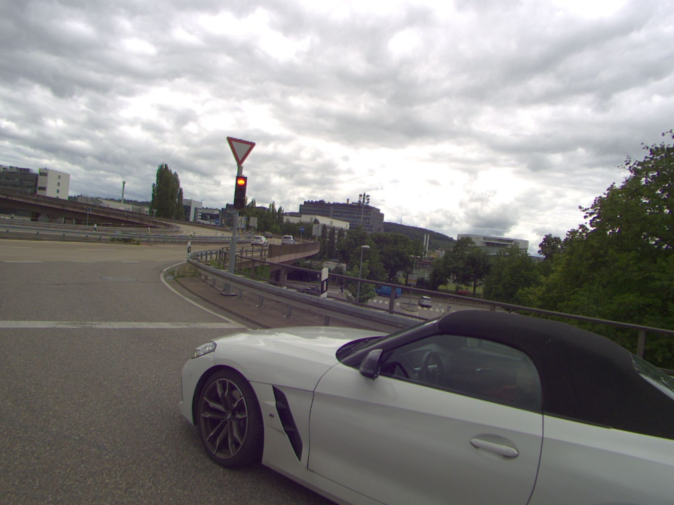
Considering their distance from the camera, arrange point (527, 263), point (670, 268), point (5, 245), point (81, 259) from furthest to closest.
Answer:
1. point (527, 263)
2. point (5, 245)
3. point (81, 259)
4. point (670, 268)

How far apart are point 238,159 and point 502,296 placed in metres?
46.5

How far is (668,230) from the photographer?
14.4m

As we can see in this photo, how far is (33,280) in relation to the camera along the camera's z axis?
10664mm

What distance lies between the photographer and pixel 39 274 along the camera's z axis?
12.1m

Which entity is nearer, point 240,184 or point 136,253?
point 240,184

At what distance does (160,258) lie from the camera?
83.8 ft

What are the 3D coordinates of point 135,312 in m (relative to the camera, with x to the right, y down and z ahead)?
(-3.91, 1.12, 8.18)

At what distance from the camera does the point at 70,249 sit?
77.8ft

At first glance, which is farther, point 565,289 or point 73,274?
point 565,289

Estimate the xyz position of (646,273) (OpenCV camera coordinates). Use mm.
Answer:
(10647, 685, 13956)

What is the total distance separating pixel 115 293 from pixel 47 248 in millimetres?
15825

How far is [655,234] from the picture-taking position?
45.4 feet

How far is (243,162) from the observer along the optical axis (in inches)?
475

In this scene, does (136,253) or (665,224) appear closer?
(665,224)

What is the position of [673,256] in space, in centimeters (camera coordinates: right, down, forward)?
(1223, 13, 1471)

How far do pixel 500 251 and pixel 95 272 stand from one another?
56.2 m

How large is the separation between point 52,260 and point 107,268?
2.30 m

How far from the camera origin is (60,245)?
1004 inches

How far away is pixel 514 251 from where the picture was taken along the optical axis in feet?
195

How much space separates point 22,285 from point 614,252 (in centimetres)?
1725

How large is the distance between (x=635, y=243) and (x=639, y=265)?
2.52 feet

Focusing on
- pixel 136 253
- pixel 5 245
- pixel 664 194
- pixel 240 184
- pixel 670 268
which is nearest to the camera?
pixel 240 184
